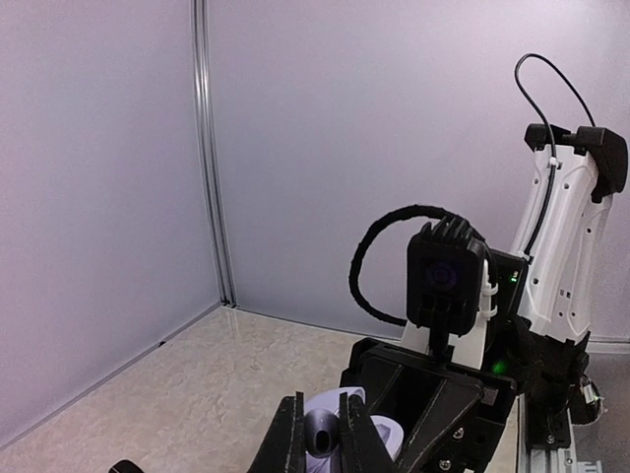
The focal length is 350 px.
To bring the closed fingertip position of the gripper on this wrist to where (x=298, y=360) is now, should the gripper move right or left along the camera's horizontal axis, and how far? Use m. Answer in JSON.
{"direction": "left", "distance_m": 0.034}

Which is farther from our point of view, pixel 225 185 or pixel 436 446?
pixel 225 185

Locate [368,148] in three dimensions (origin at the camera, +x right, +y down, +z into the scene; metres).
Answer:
(0.104, -0.176, 0.671)

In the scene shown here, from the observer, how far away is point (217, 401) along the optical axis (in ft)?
1.718

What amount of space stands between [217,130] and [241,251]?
0.317 m

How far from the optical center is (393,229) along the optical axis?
2.288 feet

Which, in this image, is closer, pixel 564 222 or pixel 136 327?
pixel 564 222

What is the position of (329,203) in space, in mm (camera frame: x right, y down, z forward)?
(28, -72, 745)

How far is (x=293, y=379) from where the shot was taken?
0.578 m

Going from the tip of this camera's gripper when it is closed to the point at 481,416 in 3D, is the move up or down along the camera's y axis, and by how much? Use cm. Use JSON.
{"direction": "down", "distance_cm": 4.6}

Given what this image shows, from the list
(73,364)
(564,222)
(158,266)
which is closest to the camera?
(564,222)

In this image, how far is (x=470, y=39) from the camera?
1.705 feet

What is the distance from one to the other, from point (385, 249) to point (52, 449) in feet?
2.409

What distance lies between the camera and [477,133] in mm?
570

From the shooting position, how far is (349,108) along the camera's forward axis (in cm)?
66.3

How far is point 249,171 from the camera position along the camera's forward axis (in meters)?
0.811

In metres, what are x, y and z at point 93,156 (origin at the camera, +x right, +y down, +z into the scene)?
(-0.425, -0.154, 0.558)

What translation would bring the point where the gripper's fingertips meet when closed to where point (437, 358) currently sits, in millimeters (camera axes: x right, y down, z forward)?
(66, 16, 82)

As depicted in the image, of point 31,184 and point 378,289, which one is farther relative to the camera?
point 378,289

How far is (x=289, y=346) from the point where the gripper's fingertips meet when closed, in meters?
0.610

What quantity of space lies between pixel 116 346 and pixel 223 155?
515mm

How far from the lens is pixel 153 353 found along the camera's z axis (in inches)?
25.92

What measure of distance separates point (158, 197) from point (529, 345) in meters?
0.733

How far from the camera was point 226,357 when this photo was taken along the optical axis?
2.128 ft

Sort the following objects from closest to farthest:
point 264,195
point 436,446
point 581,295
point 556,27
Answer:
point 436,446 → point 581,295 → point 556,27 → point 264,195

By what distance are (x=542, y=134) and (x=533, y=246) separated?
0.391ft

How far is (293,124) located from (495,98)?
1.369 ft
